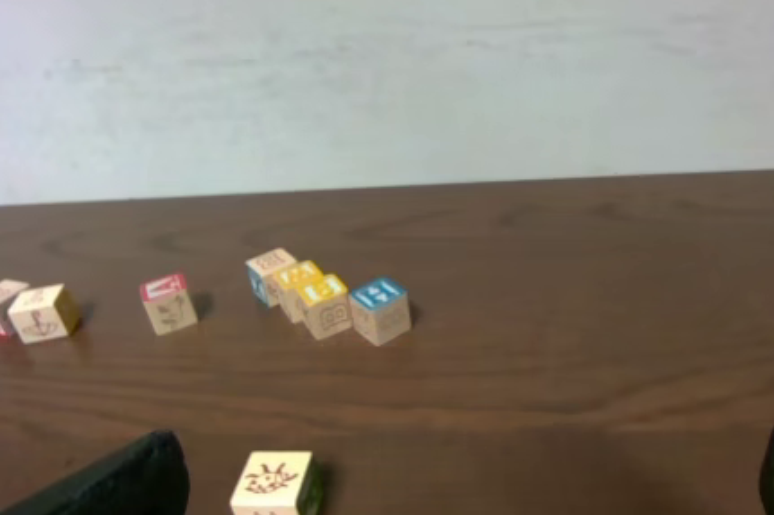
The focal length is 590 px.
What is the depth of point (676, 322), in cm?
39.4
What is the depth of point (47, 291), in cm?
42.1
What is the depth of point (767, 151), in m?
0.570
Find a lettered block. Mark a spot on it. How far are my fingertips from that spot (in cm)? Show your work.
Where the fingertips would meet: at (460, 478), depth ≈ 9.5 cm
Lettered block: at (381, 305), depth ≈ 37.9 cm
Forward = object depth − fingertip depth = 37.9 − 9.5 = 28.4 cm
Right of the fingertips ≈ -5.2 cm
Down from the fingertips ≈ -0.8 cm
Distance = √(forward² + right² + down²) = √(28.4² + (-5.2)² + (-0.8)²) = 28.9 cm
